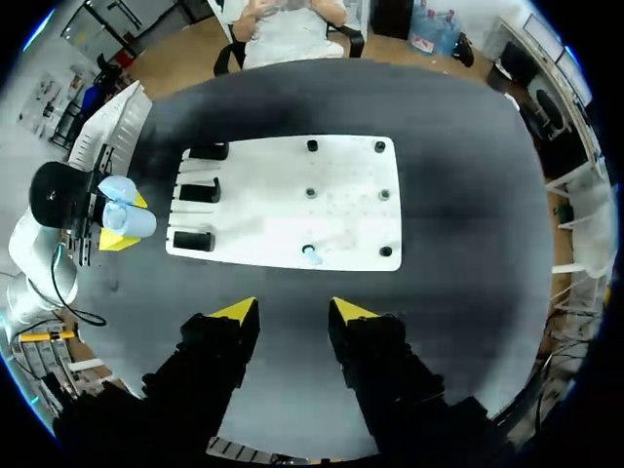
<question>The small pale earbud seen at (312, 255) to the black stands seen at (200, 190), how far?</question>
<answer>152 mm</answer>
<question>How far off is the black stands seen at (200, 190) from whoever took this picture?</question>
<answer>224 mm</answer>
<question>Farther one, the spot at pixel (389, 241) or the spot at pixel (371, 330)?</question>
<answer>The spot at pixel (389, 241)</answer>
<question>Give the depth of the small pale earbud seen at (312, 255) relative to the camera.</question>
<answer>191 mm</answer>
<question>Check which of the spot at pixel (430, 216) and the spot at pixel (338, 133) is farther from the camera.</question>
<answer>The spot at pixel (338, 133)</answer>
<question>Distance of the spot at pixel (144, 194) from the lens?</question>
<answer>278 mm</answer>
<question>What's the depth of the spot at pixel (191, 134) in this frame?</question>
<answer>281 mm</answer>
